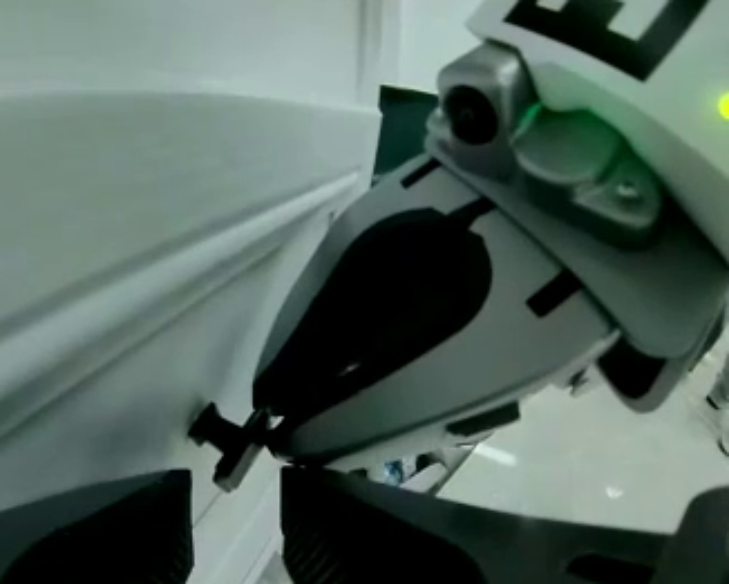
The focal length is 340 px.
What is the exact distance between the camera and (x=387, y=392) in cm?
8.5

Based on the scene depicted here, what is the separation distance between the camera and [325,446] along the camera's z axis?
90 millimetres

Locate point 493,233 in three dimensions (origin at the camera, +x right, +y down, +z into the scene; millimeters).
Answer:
(34, -15, 93)

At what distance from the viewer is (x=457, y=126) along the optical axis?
0.312ft

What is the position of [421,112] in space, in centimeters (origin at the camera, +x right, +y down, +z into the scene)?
(6.8, -18.5, 35.0)

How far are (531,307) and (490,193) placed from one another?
35 mm

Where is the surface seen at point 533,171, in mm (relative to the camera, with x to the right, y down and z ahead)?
(42, -29, 83)

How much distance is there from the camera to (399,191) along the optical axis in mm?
122

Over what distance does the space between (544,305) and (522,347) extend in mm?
11

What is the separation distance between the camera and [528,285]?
3.20 inches

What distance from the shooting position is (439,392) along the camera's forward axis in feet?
0.260

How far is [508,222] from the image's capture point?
0.304 feet

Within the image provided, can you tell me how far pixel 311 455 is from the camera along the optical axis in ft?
0.300

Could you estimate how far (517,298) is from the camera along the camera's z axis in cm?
8.1

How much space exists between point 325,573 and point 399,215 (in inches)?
4.23
